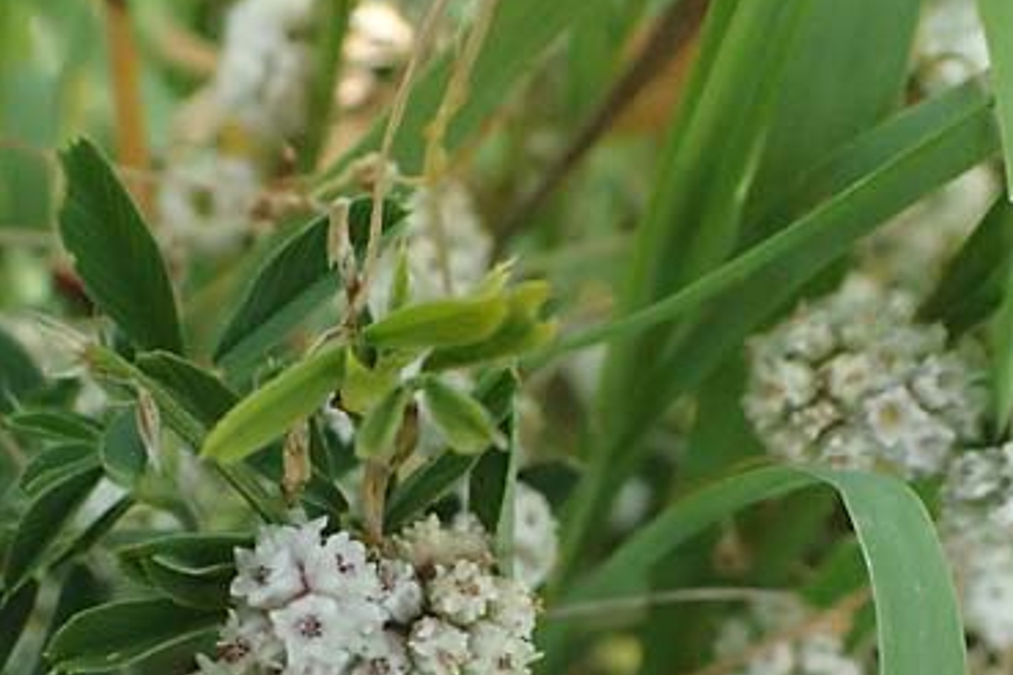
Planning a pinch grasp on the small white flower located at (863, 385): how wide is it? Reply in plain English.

A gripper closing on the small white flower located at (863, 385) needs an opening of about 1.2 cm.

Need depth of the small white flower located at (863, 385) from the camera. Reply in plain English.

The camera sees the small white flower located at (863, 385) at a depth of 14.8 cm.

